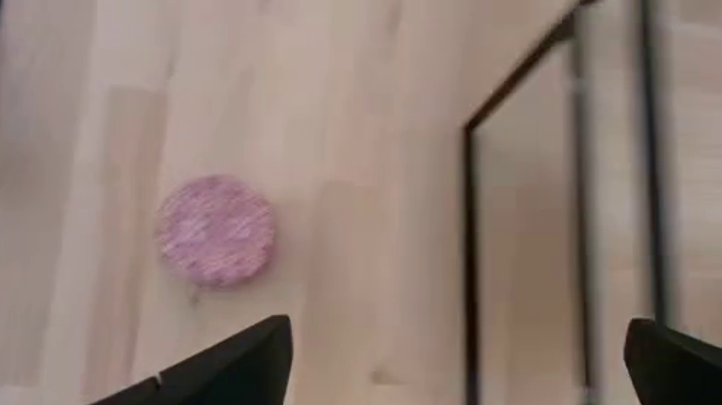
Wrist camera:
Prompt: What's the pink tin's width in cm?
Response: 5.9 cm

